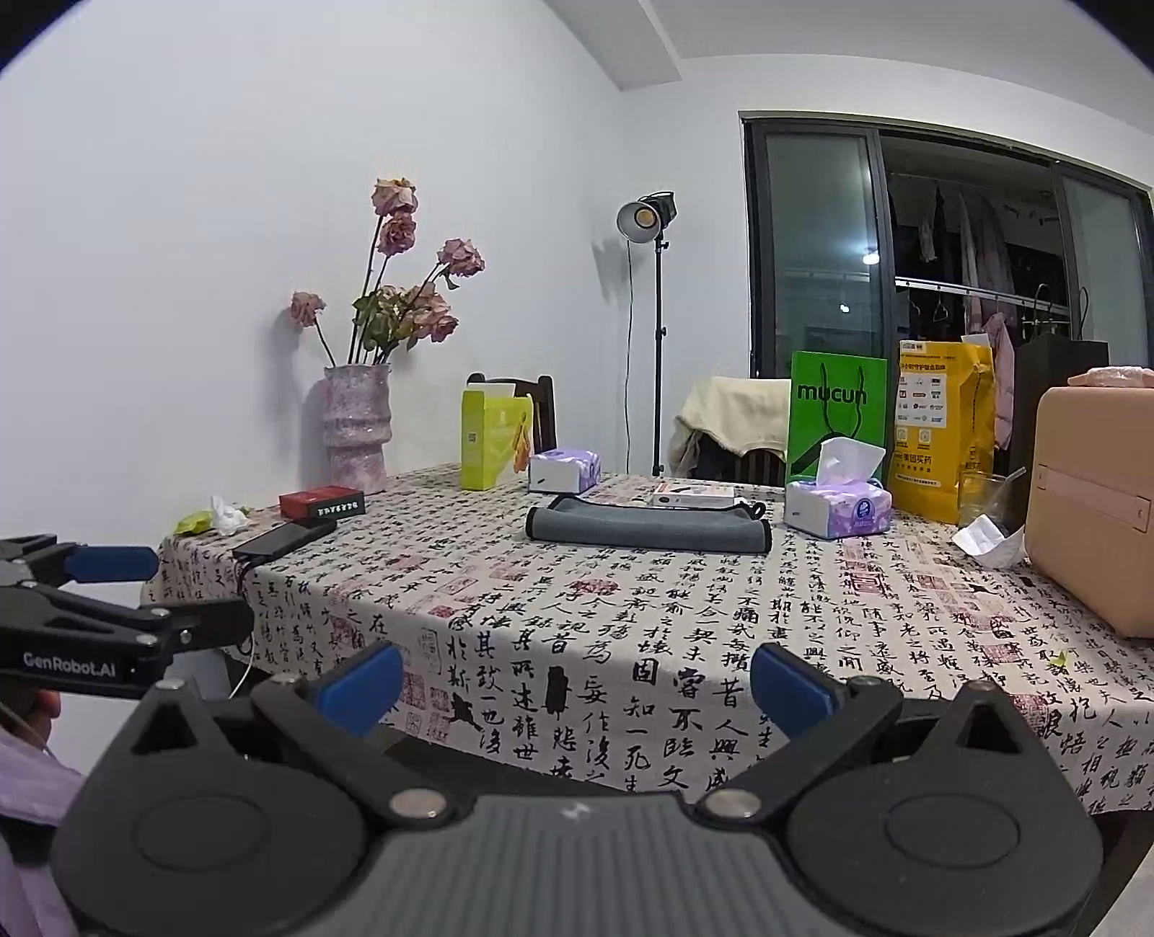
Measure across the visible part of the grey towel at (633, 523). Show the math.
Actual size ≈ 29.6 cm
Edge pixels: (527, 517), (770, 531)
Apparent size = √((770 - 527)² + (531 - 517)²) = 243 px
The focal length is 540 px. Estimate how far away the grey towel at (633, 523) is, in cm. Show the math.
Depth = focal length × actual size / apparent size = 540 × 29.6 / 243 = 65.8 cm
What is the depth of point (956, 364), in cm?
70.9
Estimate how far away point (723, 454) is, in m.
1.78
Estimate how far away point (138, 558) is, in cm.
21.4
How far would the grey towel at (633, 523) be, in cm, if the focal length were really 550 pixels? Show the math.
Depth = focal length × actual size / apparent size = 550 × 29.6 / 243 = 67.0 cm
